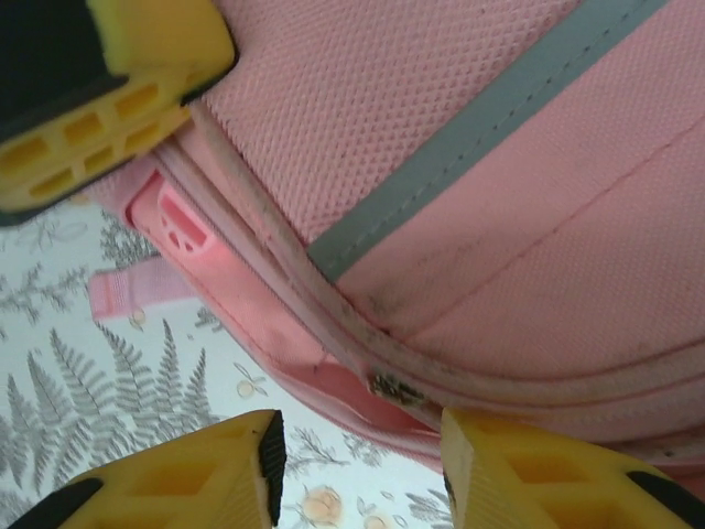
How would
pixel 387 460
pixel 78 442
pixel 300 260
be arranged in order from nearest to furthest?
pixel 300 260
pixel 387 460
pixel 78 442

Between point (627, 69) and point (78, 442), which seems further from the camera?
point (78, 442)

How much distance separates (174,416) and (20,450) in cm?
9.8

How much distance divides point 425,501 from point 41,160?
0.19 metres

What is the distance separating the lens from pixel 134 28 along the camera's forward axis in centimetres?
7.9

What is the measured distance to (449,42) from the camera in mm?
89

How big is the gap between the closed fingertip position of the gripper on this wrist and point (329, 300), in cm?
3.0

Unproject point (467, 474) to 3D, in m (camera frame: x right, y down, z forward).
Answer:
(0.019, 0.037, 0.074)

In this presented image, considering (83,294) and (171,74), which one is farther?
(83,294)

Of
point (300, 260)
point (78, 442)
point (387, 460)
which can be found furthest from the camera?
point (78, 442)

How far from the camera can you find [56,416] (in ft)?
0.77

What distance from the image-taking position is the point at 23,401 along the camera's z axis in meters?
0.24

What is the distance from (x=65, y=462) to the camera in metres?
0.23

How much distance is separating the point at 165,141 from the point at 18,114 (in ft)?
0.20

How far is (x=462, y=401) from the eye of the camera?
10.0cm

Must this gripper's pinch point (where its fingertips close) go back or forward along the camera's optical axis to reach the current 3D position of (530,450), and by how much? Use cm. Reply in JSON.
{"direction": "back", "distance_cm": 2.2}

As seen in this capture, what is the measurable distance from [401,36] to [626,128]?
0.05m

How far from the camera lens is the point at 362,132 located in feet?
0.32

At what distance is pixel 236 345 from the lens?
218 mm

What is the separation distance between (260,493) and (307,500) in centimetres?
14.5

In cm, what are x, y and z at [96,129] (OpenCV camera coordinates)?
(-5.2, -2.7, 8.6)

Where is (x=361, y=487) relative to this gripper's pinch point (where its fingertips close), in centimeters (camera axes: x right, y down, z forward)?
(0.2, 6.7, 10.3)

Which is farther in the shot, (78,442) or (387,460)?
(78,442)

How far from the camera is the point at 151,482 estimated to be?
66mm

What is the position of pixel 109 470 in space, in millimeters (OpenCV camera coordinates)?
(-38, 32, 66)

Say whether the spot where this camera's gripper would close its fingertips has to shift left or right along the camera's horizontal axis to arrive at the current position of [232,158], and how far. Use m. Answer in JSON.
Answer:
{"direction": "left", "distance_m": 0.031}
